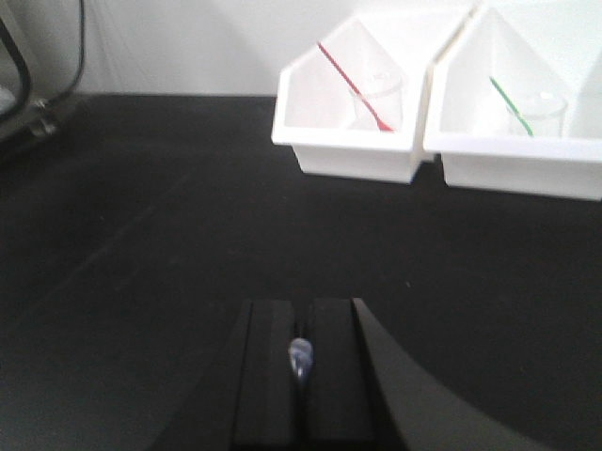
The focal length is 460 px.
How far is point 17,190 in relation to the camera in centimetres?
63.8

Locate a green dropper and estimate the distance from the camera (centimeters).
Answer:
(512,105), 40.6 centimeters

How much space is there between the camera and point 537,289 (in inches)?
13.11

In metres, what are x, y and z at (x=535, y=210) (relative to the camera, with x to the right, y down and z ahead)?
(0.200, -0.001, 0.398)

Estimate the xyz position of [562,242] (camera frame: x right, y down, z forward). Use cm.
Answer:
(20.2, 2.4, 36.3)

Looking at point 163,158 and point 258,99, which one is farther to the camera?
point 258,99

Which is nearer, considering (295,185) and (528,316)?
(528,316)

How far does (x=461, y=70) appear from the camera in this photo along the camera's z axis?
0.436 m

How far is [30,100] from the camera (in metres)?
0.774

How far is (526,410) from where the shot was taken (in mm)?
268

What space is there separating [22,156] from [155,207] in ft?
1.135

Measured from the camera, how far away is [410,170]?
45.5 centimetres

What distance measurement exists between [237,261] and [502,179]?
0.250 metres

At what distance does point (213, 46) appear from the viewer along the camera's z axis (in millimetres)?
733

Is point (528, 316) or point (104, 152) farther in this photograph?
point (104, 152)

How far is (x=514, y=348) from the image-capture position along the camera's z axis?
0.986 feet

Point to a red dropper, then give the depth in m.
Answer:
[383,125], 0.515 m

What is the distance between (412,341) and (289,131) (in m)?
0.249
